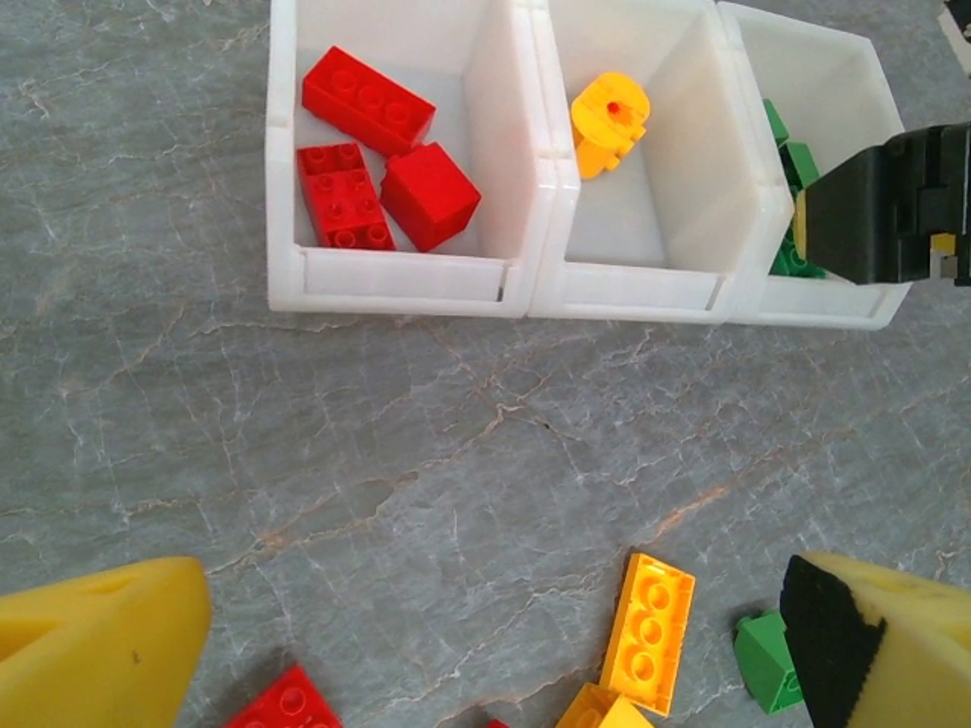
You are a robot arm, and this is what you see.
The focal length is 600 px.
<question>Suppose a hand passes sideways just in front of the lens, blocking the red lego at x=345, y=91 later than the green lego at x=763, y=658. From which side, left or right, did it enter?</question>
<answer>Right</answer>
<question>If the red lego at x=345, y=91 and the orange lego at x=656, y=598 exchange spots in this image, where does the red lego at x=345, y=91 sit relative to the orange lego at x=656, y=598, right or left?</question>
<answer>Right</answer>
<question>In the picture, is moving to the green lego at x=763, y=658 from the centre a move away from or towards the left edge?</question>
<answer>Away from</answer>
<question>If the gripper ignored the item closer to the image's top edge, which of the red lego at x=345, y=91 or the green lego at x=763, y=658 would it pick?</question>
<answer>The green lego</answer>
